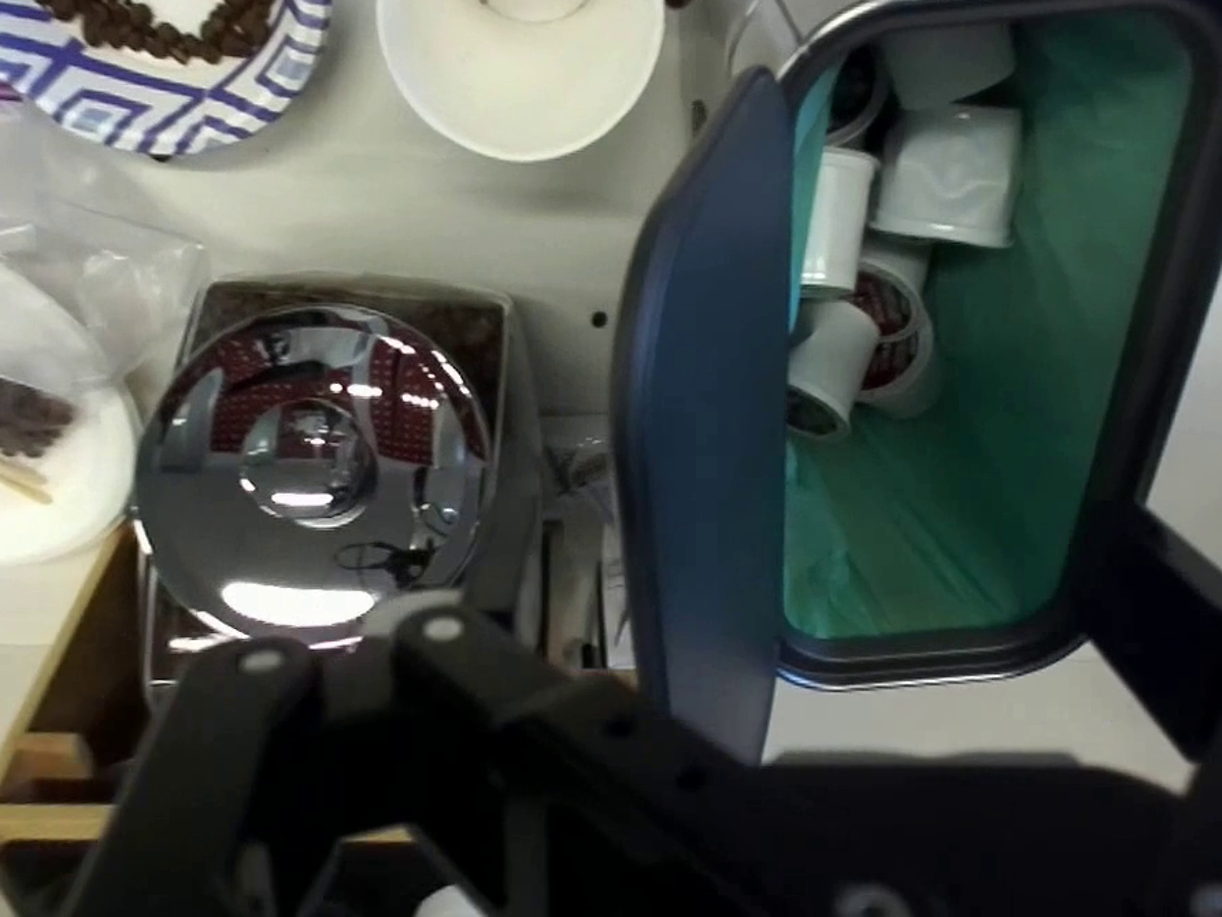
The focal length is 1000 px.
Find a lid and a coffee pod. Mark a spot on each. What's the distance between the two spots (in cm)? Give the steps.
Lid: pixel (313, 446), depth ≈ 36.1 cm
Coffee pod: pixel (836, 329), depth ≈ 40.3 cm
Difference across the image ≈ 20.3 cm
Depth difference = 40.3 - 36.1 = 4.2 cm
Total distance = √(difference across the image² + depth difference²) = √(20.3² + 4.2²) = 20.7 cm
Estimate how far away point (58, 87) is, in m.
0.403
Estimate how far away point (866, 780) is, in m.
0.093
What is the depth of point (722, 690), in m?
0.238
